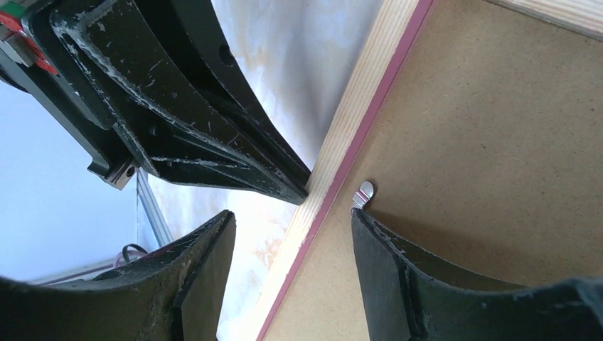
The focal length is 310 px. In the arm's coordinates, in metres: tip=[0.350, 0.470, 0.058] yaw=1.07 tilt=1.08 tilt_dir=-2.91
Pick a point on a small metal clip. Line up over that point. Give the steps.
Small metal clip: at (365, 192)
Spot straight below the gripper: (324, 208)
Gap right in the image ≈ 0.023 m
Gap up in the image ≈ 0.012 m
Image right, in the arm's axes = (cos(yaw), sin(yaw)) = (cos(1.07), sin(1.07)) = (0.480, 0.877)
Image up, in the arm's axes = (-sin(yaw), cos(yaw)) = (-0.877, 0.480)
Move = gap right × image right + gap up × image up = 0.023 × (0.480, 0.877) + 0.012 × (-0.877, 0.480) = (0.001, 0.026) m
New position = tip + move = (0.350, 0.470) + (0.001, 0.026) = (0.351, 0.496) m
Distance to move = √(0.001² + 0.026²) = 0.026 m
Lined up already (within 0.02 m)? 0.026 ≥ 0.02, so no
